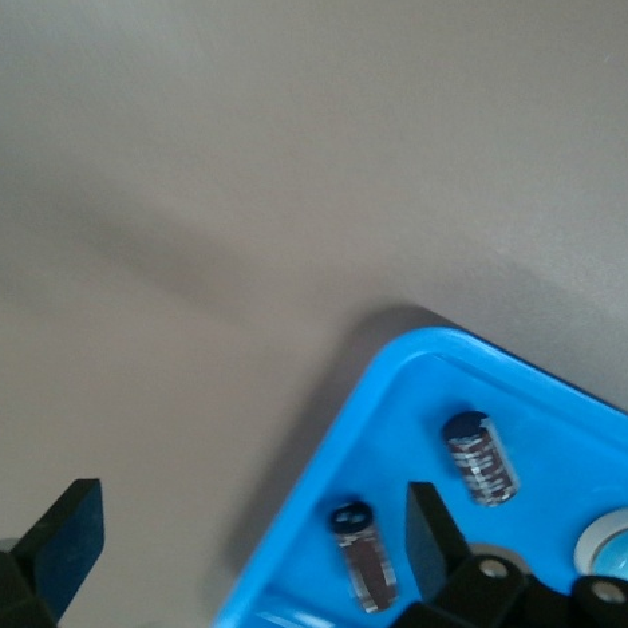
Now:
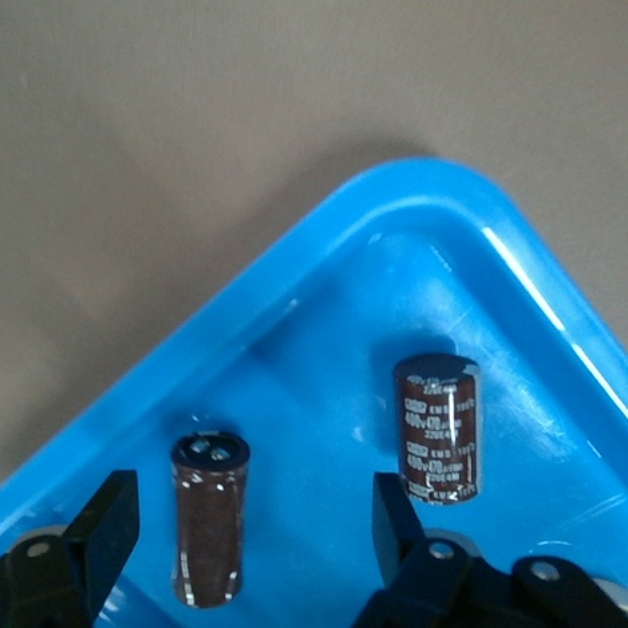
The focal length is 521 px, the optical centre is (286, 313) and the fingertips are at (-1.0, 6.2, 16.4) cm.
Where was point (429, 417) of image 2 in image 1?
[470, 459]
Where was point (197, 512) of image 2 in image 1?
[358, 558]
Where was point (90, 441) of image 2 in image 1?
[282, 536]
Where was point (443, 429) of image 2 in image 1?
[482, 463]
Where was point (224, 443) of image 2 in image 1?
[358, 510]
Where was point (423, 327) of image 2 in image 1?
[449, 401]
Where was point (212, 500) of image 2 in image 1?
[363, 549]
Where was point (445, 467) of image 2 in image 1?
[492, 483]
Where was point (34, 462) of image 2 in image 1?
[254, 561]
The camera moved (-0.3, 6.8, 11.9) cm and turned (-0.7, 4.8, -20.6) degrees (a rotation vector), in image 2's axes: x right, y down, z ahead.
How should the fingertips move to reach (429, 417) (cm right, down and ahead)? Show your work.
Match in image 1: (470, 459)
Lens distortion: small
With the camera's turn undone = (470, 459) rotated by (0.7, -4.8, 20.6) degrees = (363, 496)
Shift in y = 496 − 417 = 79 px
Pixels from centre = 496 − 313 = 183 px
Depth = (focal length × move down − pixels from centre × move ahead) / shift = (521 × 6.8 − 183 × 11.9) / 79 = (3542.8 − 2177.7) / 79 = 1365.1 / 79 = 17.3 cm
Right of the camera = (x − centre x) × depth / focal length = (429 − 286) × 17.3 / 521 = 4.7 cm
Down from the camera = (y − centre y) × depth / focal length = (417 − 313) × 17.3 / 521 = 3.5 cm
Offset = (right, down, depth) − fingertips = (4.7, 3.5, 17.3) − (-1.0, 6.2, 16.4) = (5.7, -2.7, 0.9) cm
Is that point where the fingertips would close? no
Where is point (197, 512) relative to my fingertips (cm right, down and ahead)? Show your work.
Match in image 1: (358, 558)
Lens distortion: small
With the camera's turn undone = (358, 558) rotated by (0.7, -4.8, 20.6) degrees = (226, 552)
Shift in y = 552 − 512 = 40 px
Pixels from centre = 552 − 313 = 239 px
Depth = (focal length × move down − pixels from centre × move ahead) / shift = (521 × 6.8 − 239 × 11.9) / 40 = (3542.8 − 2844.1) / 40 = 698.7 / 40 = 17.5 cm
Right of the camera = (x − centre x) × depth / focal length = (197 − 286) × 17.5 / 521 = -3.0 cm
Down from the camera = (y − centre y) × depth / focal length = (512 − 313) × 17.5 / 521 = 6.7 cm
Offset = (right, down, depth) − fingertips = (-3.0, 6.7, 17.5) − (-1.0, 6.2, 16.4) = (-2.0, 0.5, 1.1) cm
Is that point where the fingertips would close? maybe
